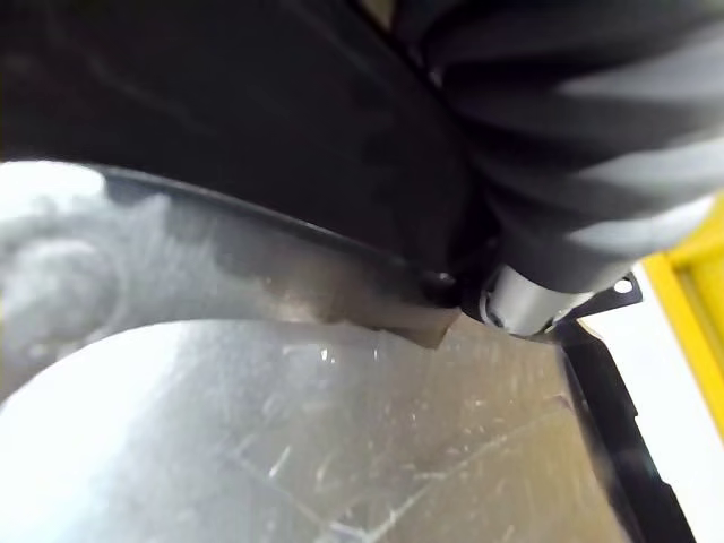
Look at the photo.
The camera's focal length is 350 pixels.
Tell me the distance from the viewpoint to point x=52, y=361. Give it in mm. 65
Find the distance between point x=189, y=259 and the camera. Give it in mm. 80
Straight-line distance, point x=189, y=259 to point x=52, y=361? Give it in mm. 31
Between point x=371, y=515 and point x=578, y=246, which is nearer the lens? point x=578, y=246
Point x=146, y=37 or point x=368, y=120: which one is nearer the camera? point x=146, y=37
